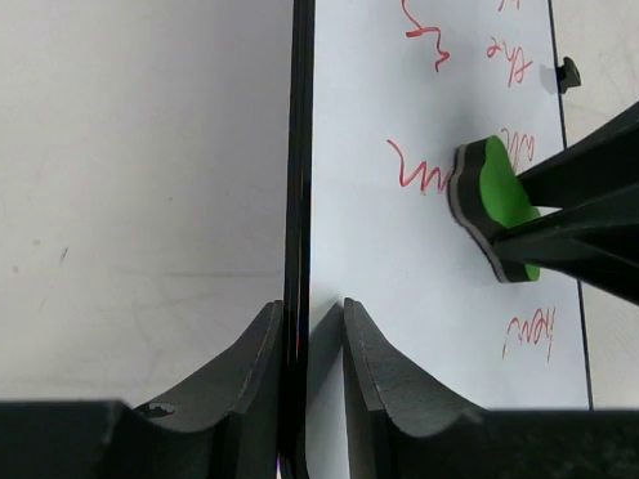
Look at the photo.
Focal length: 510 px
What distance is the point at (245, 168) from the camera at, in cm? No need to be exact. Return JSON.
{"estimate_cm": 35}
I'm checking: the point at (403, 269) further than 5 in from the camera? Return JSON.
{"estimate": true}
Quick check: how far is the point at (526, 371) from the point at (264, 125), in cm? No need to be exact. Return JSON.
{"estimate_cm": 23}
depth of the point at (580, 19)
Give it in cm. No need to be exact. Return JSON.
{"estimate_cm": 46}
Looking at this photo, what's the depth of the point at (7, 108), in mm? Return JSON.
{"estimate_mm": 322}
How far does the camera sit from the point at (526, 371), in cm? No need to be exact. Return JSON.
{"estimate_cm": 24}
